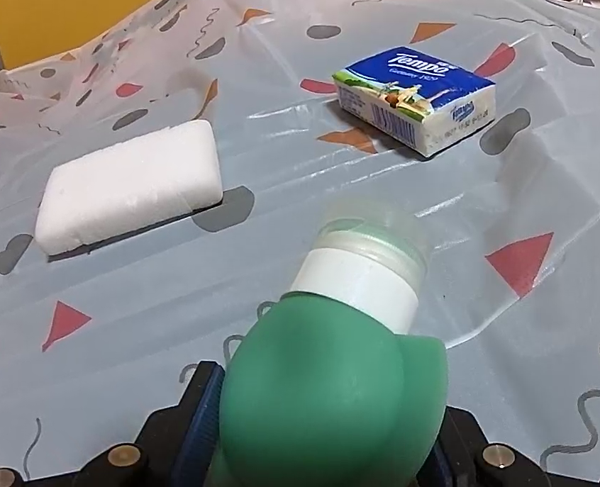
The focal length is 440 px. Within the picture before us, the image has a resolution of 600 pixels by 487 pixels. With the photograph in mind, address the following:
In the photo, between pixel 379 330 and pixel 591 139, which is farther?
pixel 591 139

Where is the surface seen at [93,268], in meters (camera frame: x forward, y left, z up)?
(0.193, 0.099, -0.011)

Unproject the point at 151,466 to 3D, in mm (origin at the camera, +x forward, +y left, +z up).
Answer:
(75, 30, -44)

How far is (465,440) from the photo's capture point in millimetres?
81

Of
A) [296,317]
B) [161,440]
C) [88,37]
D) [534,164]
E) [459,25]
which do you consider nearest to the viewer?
[161,440]

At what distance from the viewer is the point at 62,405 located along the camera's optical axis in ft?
0.461

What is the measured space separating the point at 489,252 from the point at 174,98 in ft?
0.883

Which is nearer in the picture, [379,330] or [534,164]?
[379,330]

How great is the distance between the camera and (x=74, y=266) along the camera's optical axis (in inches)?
7.75

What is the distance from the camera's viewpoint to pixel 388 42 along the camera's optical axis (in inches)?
11.33

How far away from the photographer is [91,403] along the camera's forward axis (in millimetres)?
140

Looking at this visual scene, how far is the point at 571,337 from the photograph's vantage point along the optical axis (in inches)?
4.39

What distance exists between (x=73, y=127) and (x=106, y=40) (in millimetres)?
329

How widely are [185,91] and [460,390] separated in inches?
11.64

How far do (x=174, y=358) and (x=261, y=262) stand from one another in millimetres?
51

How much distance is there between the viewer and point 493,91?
194mm

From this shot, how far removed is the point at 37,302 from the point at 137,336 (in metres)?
0.070

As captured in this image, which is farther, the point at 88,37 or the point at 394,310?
the point at 88,37

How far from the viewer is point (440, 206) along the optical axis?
0.173 meters

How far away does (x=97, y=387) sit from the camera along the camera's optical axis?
0.144 m

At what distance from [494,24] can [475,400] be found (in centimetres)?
27.5

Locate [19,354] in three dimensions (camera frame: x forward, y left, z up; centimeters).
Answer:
(16.2, 12.6, -4.8)

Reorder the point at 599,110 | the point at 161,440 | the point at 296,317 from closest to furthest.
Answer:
the point at 161,440
the point at 296,317
the point at 599,110
